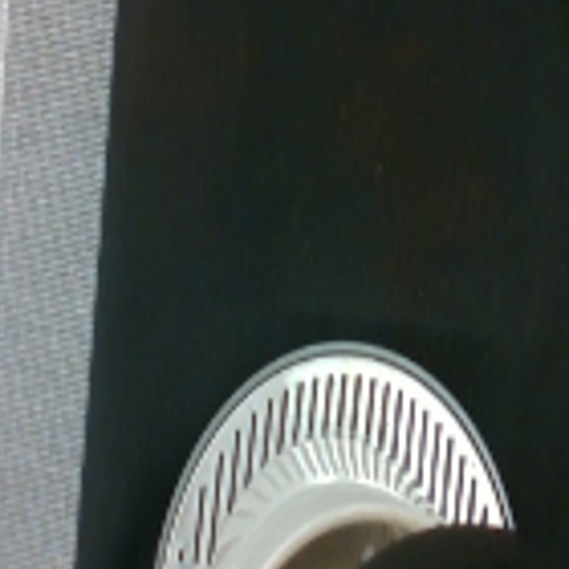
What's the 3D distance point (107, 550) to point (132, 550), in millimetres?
10 millimeters

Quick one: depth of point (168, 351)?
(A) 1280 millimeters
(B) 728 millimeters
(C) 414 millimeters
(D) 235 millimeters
(C)

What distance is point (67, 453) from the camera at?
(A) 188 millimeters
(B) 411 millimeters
(B)

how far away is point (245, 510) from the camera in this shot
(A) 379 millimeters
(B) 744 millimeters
(A)

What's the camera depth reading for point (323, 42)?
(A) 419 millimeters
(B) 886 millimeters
(A)

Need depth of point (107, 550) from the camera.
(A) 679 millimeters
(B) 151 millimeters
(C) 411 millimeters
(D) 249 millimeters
(C)

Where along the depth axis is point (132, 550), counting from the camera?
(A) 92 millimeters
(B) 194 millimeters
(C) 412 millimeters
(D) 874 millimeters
(C)

